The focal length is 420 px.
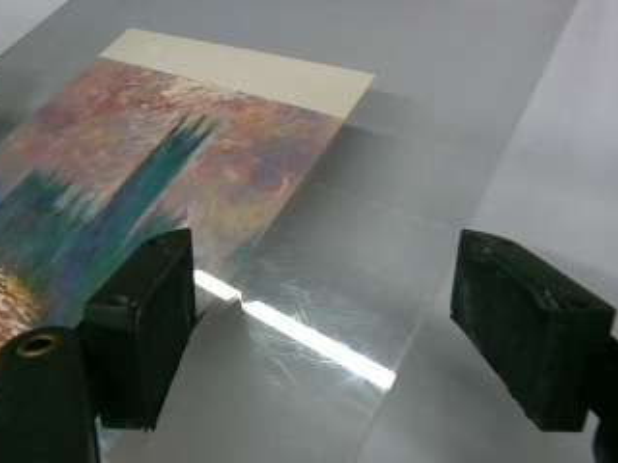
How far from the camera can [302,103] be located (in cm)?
13.8

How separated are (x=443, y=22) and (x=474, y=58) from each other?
0.081ft

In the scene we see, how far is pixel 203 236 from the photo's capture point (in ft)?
0.378

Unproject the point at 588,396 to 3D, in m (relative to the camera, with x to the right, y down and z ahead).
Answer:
(0.044, 0.026, 0.069)

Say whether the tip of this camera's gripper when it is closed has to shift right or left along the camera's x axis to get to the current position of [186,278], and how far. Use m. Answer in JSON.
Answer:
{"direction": "left", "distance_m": 0.029}

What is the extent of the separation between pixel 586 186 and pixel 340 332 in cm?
9.0

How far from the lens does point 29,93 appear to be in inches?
9.79

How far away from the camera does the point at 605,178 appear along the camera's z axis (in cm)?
13.5

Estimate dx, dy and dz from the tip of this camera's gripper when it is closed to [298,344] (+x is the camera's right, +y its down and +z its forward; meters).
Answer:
(-0.006, 0.029, 0.027)

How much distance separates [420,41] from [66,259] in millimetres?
157

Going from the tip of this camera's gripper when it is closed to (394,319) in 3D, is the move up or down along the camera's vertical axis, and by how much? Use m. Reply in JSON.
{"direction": "down", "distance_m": 0.020}

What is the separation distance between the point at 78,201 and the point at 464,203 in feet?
0.424

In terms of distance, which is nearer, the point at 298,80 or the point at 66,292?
the point at 66,292

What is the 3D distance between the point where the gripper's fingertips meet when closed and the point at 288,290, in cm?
3.9

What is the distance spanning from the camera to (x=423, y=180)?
15.2cm

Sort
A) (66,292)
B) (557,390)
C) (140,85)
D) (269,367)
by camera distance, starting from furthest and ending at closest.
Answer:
(140,85) > (269,367) > (66,292) > (557,390)

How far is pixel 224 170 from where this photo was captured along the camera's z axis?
128mm

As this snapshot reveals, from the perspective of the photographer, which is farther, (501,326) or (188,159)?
(188,159)

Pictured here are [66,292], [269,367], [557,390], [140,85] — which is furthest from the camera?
[140,85]

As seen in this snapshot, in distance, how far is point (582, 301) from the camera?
0.221ft

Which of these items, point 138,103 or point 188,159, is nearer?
point 188,159

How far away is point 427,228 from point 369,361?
4.8 cm

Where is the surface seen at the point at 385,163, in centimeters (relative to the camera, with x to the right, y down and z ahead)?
(2.8, -2.6, 15.9)

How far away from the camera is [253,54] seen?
0.524 ft

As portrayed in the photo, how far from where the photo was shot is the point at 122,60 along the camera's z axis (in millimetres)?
180

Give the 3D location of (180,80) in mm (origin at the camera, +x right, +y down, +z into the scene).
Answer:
(-50, -59, 161)

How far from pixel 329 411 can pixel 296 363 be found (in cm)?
1.8
